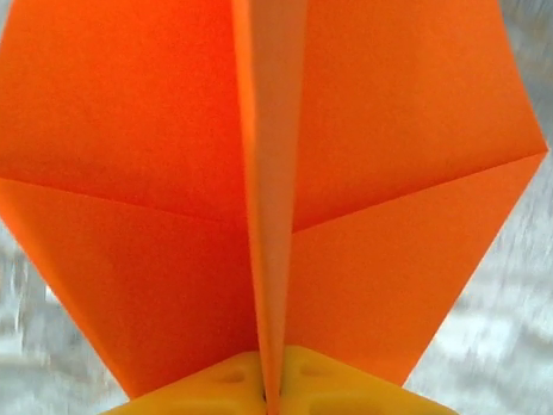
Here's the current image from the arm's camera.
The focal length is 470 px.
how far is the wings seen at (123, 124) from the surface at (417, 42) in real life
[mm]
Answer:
60 mm or so.
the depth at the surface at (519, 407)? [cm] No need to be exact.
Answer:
I'd estimate 15 cm.
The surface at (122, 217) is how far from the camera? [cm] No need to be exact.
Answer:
Its depth is about 9 cm.
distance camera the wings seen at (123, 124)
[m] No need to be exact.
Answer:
About 0.09 m.
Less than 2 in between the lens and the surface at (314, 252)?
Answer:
No.
